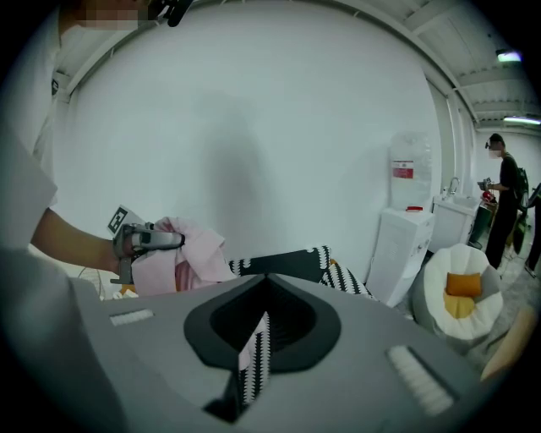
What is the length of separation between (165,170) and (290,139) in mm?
747

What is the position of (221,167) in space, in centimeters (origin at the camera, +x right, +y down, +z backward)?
(-24.6, -26.4, -64.3)

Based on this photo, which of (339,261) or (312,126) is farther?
(339,261)

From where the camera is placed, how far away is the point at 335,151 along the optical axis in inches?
25.23

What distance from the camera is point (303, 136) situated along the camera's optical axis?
612 millimetres

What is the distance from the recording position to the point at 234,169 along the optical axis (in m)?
0.651

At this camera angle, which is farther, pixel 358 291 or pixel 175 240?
pixel 358 291

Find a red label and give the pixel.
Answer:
(402, 172)

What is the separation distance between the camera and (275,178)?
674 millimetres

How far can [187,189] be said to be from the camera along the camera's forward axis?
2.186 feet

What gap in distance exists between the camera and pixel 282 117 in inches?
22.75

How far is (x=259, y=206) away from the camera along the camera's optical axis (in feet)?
2.352

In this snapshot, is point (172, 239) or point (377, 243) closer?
point (172, 239)

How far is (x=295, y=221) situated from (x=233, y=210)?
369 millimetres

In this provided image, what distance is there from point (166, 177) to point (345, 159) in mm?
1072

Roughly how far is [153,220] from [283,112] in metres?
1.052

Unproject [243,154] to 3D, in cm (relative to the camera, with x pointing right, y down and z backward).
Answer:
(-12.5, -32.5, -63.0)

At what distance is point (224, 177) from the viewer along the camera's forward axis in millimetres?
660
